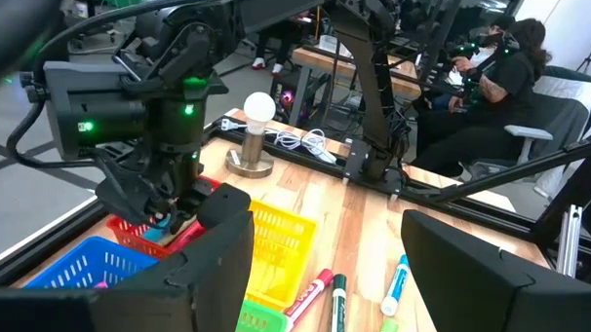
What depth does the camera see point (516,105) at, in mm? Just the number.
1707

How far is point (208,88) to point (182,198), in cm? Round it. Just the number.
13

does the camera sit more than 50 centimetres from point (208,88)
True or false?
false

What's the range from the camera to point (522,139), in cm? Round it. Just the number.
162

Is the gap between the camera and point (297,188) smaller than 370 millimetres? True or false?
false

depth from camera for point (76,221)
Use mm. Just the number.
418

